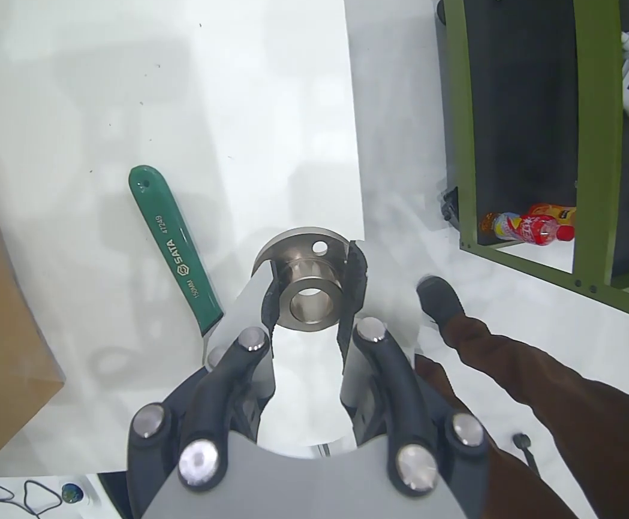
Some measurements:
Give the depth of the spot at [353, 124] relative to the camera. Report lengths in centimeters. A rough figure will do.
The spot at [353, 124] sits about 18 centimeters away.
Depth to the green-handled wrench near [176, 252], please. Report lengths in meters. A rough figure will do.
0.18 meters or so.
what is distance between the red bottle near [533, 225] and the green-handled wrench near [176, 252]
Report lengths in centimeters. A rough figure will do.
approx 68 centimeters
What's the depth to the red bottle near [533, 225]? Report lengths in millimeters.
Depth: 582 millimeters.
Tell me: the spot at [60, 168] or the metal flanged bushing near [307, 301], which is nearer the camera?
It looks like the metal flanged bushing near [307, 301] is nearer.
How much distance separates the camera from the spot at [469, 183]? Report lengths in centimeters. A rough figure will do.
Depth: 68 centimeters.
